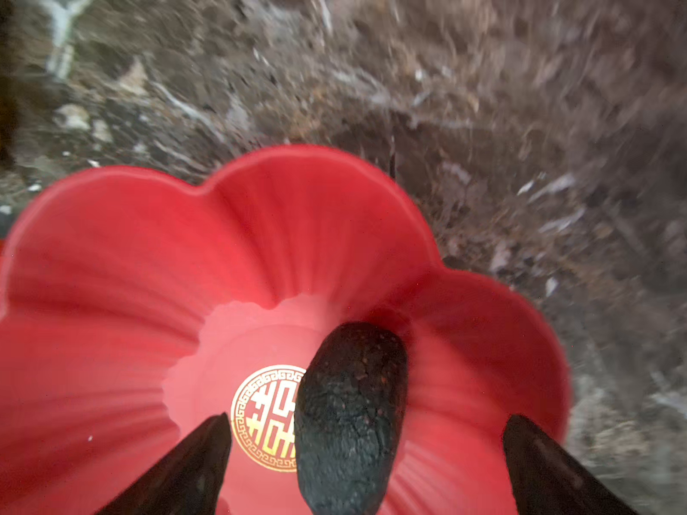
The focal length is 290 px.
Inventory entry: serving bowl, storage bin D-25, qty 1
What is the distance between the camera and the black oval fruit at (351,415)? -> Approximately 4.1 inches
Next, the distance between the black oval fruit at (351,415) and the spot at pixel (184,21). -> Approximately 7.2 inches
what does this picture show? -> A dark, wrinkled oval object sits in a red petal-edged bowl on a marbled stone-look surface, with dark gripper tips at the bottom of the frame.
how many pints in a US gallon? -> 8 pints
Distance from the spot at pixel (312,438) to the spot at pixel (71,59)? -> Approximately 7.9 inches
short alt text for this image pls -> Dark oval object in a red scalloped bowl
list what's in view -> red scalloped bowl, dark oval object, gold emblem, marbled surface, dark gripper tips
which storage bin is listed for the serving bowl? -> The serving bowl is listed in bin D-25.
